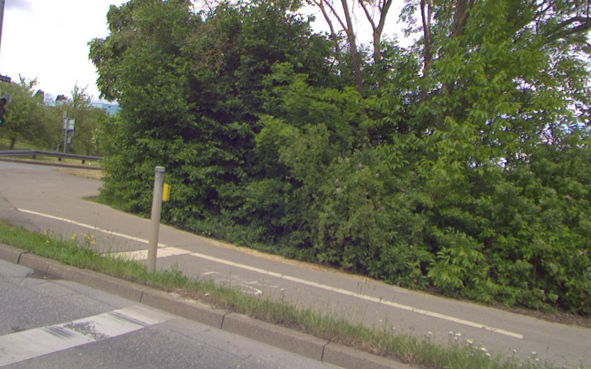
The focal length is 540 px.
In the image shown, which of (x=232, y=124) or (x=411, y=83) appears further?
(x=232, y=124)

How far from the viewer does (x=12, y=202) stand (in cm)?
1204

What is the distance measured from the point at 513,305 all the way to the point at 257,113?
249 inches

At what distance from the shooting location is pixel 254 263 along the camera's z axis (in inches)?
366

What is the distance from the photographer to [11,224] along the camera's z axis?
331 inches

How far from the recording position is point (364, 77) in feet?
44.8

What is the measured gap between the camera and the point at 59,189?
636 inches

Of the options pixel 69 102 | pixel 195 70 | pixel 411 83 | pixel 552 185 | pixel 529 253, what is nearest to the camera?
pixel 529 253

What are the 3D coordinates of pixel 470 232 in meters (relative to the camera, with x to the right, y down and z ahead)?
(3.14, 0.82, 10.08)

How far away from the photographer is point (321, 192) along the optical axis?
1008 centimetres

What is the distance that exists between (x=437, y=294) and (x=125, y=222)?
6.49 m

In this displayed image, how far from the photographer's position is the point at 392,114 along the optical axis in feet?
35.5

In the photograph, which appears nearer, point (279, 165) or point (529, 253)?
point (529, 253)

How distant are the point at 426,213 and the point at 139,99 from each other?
287 inches

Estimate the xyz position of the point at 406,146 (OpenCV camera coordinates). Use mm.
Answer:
(2164, -724, 10825)

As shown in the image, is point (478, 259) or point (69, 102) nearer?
point (478, 259)

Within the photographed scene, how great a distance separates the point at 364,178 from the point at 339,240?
113 cm

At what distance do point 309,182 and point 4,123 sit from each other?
531 cm

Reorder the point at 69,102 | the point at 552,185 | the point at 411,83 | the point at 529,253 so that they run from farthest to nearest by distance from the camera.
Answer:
the point at 69,102, the point at 411,83, the point at 552,185, the point at 529,253

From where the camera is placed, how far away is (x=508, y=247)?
9.44 metres

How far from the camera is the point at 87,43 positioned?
77.7ft

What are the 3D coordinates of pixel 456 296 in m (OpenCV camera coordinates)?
(2.66, 1.79, 9.28)

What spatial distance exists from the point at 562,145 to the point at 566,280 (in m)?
2.48
